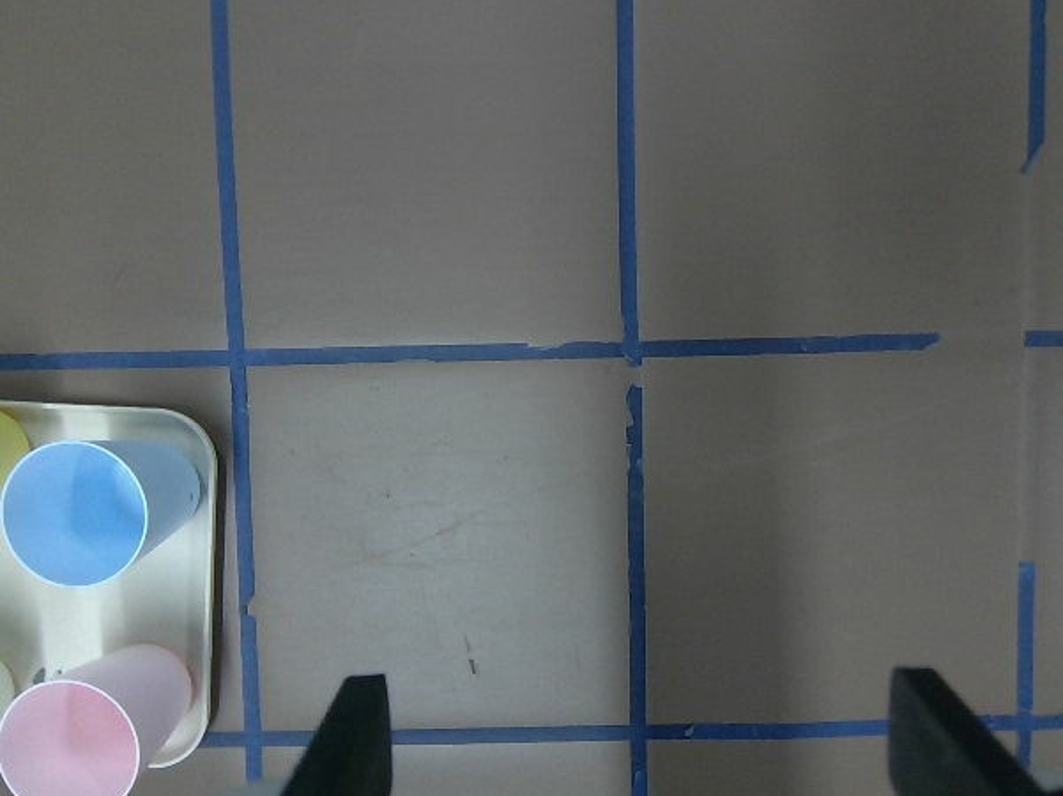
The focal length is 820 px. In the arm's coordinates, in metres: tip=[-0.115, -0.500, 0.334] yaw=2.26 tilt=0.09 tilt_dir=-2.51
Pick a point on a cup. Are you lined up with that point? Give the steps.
Cup: pixel (89, 506)
Going straight down, the gripper lands at: (593, 476)
Offset right in the image ≈ -0.293 m
Offset up in the image ≈ -0.010 m
Image right, in the arm's axes = (cos(yaw), sin(yaw)) = (cos(2.26), sin(2.26)) = (-0.636, 0.772)
Image up, in the arm's axes = (-sin(yaw), cos(yaw)) = (-0.772, -0.636)
Move = offset right * image right + offset up * image up = -0.293 * (-0.636, 0.772) + (-0.010) * (-0.772, -0.636) = (0.194, -0.220) m
Goal = tip + move = (-0.115, -0.500) + (0.194, -0.220) = (0.079, -0.720) m
Distance to move = sqrt(0.194^2 + (-0.220)^2) = 0.293 m
Lined up (within 0.02 m)? 0.293 >= 0.02, so no
